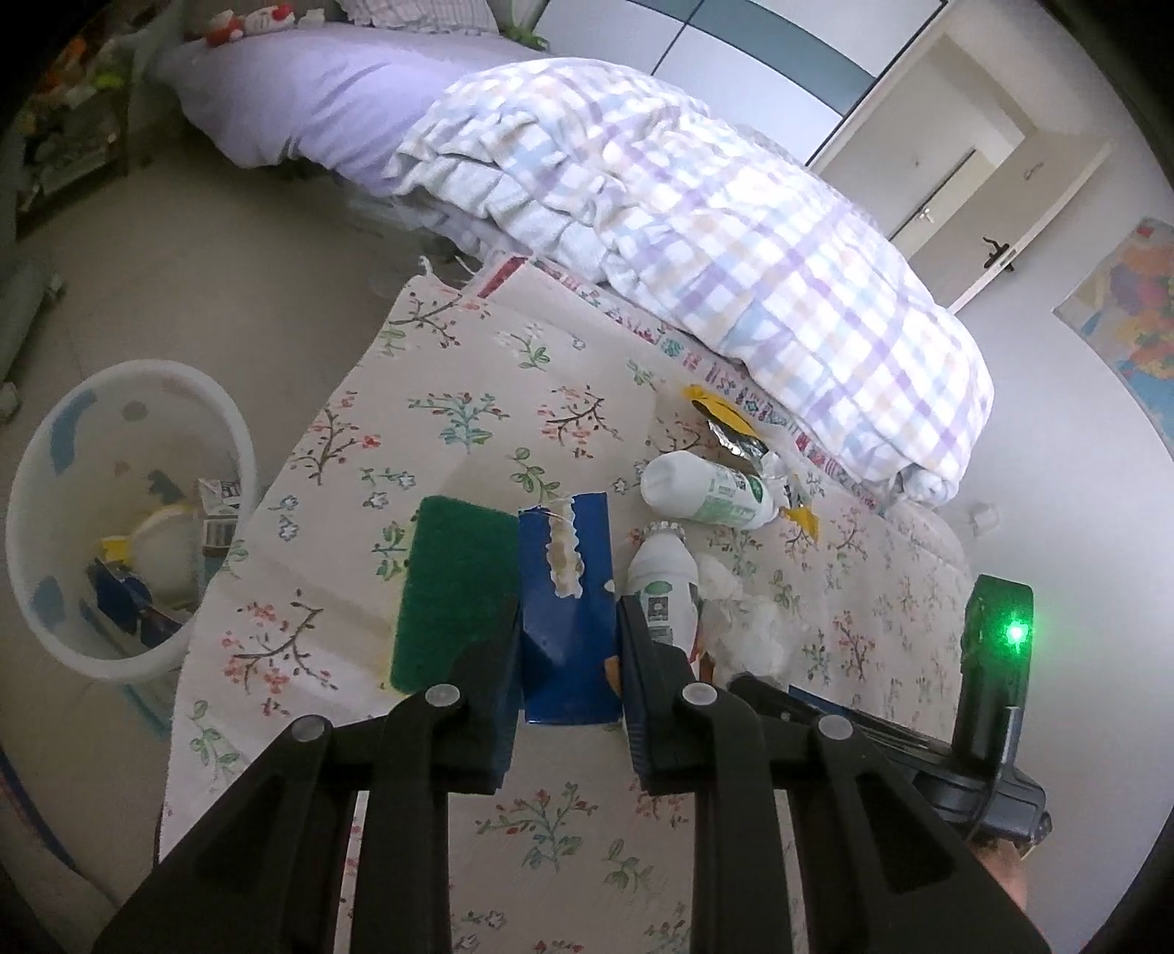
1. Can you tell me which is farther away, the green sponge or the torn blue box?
green sponge
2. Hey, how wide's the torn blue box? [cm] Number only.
2.4
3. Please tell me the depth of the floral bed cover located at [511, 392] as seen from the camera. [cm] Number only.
27.6
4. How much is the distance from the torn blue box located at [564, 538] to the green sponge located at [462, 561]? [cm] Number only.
7.2
